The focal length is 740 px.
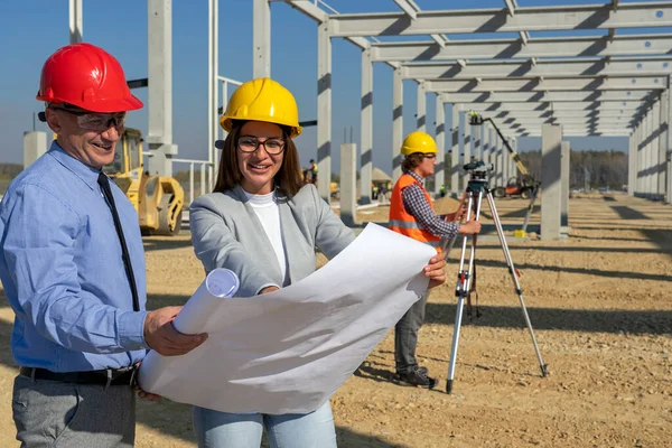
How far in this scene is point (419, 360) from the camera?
20.1 ft

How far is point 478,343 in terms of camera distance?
6.62 m

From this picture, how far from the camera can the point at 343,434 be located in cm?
443

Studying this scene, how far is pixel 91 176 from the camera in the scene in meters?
1.98

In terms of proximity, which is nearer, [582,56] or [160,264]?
[160,264]

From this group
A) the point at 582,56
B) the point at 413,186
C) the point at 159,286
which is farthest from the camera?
the point at 582,56

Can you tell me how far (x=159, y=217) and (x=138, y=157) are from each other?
53.6 inches

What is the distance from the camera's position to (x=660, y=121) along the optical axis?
28547 mm

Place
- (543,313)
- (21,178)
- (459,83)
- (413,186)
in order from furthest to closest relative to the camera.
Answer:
(459,83) > (543,313) > (413,186) > (21,178)

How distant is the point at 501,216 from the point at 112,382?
2372 centimetres

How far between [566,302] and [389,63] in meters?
15.5

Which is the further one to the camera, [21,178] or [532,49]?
[532,49]

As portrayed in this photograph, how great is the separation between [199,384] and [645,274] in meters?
9.77

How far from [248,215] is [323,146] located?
15156 mm

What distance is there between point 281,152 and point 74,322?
37.9 inches

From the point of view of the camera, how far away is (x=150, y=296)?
8773 millimetres

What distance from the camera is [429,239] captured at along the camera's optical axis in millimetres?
5242

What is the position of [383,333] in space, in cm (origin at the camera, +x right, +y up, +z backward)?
(14, -32, -217)

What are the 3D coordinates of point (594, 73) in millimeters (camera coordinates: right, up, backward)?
(7409, 4323, -21250)

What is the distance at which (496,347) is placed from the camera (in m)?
6.45

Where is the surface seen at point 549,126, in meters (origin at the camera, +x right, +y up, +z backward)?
(4.22, 1.94, -14.64)

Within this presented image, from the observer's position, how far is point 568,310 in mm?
8141

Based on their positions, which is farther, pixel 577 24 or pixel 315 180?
pixel 315 180
